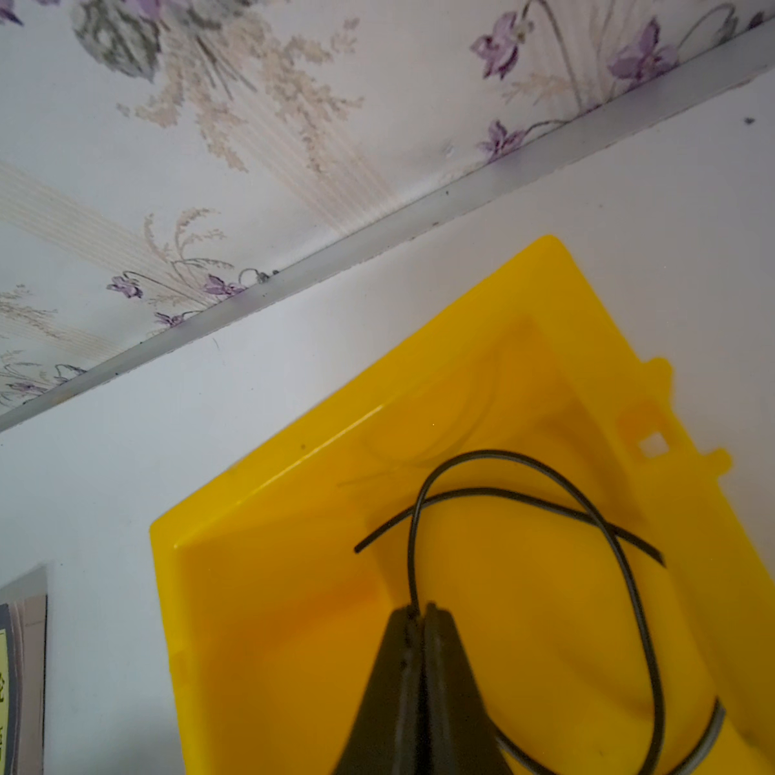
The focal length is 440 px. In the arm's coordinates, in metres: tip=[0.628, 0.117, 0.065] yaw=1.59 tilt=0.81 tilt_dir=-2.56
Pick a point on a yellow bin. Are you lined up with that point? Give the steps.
Yellow bin: at (242, 599)
Where the gripper would land if it went straight down: (496, 581)
Error right in the picture: about -0.048 m
Error up in the picture: about 0.001 m
Picture right, in the arm's axes = (cos(yaw), sin(yaw)) = (cos(1.59), sin(1.59)) = (-0.019, 1.000)
Picture up, in the arm's axes = (-sin(yaw), cos(yaw)) = (-1.000, -0.019)
Move = error right * picture right + error up * picture up = -0.048 * (-0.019, 1.000) + 0.001 * (-1.000, -0.019) = (0.000, -0.048) m
Goal = tip + move = (0.628, 0.117) + (0.000, -0.048) = (0.628, 0.069) m
Distance to move = sqrt(0.000^2 + (-0.048)^2) = 0.048 m
Lined up (within 0.02 m)? 0.048 >= 0.02, so no
